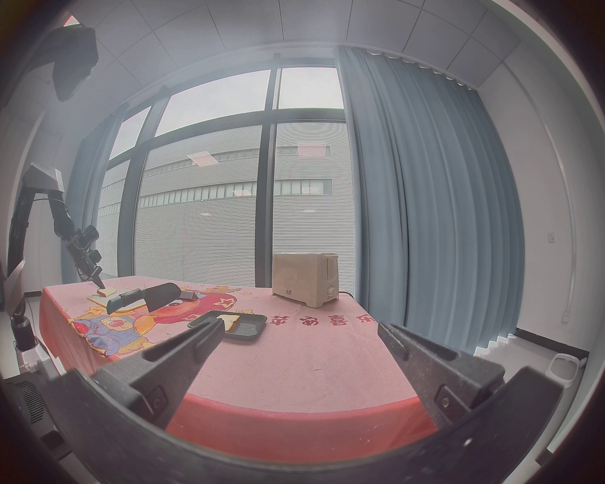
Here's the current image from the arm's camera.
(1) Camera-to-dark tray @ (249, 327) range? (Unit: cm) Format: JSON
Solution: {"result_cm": 33.0}
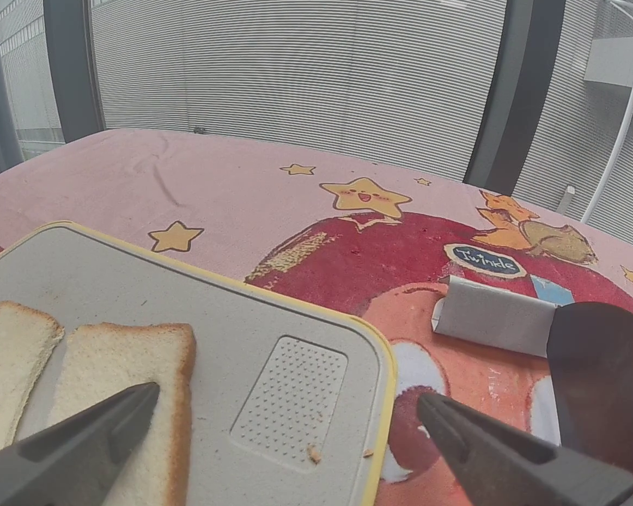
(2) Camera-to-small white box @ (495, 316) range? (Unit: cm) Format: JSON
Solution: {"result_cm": 12.7}
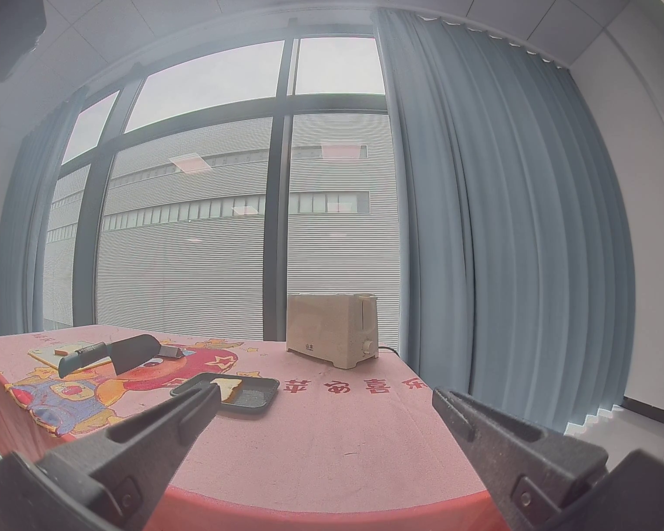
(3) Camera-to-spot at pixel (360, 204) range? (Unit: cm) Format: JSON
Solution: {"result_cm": 108.9}
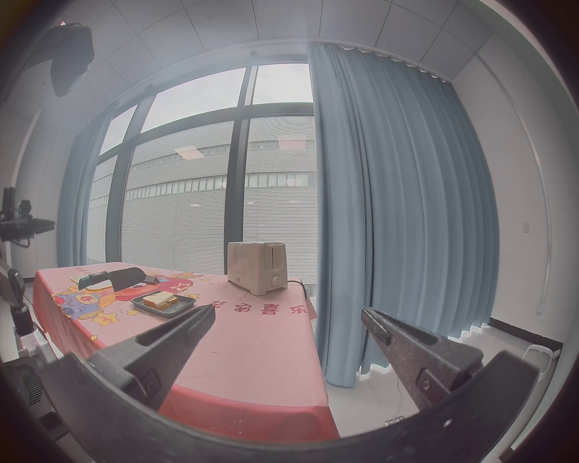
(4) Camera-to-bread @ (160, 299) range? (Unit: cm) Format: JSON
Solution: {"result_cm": 29.9}
